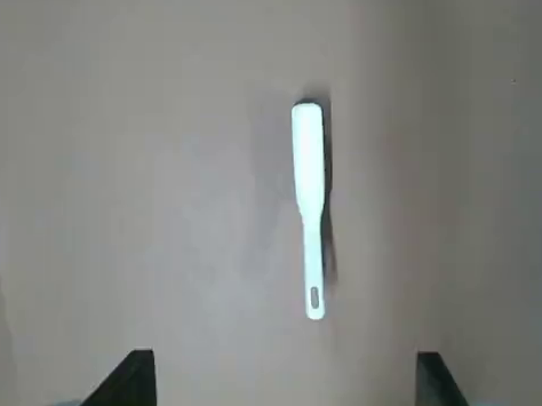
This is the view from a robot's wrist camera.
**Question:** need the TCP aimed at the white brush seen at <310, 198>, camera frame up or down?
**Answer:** Up.

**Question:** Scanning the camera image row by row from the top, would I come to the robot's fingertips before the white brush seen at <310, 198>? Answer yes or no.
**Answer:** No.

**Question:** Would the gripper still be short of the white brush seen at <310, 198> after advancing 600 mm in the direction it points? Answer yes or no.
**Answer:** No.

